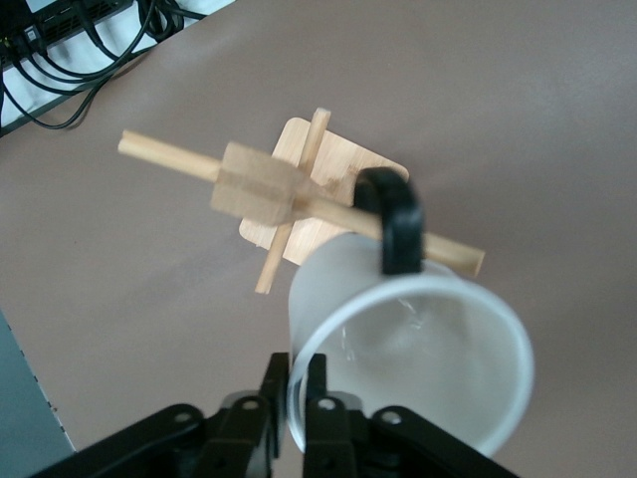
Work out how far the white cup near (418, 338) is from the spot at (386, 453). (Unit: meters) My estimate is 0.116 m.
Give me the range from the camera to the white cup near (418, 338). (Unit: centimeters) Estimated at 21.7 cm.
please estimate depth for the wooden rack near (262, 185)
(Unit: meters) About 0.138 m from the camera.
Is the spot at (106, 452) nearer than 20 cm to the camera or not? Yes
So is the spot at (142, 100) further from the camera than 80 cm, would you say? No
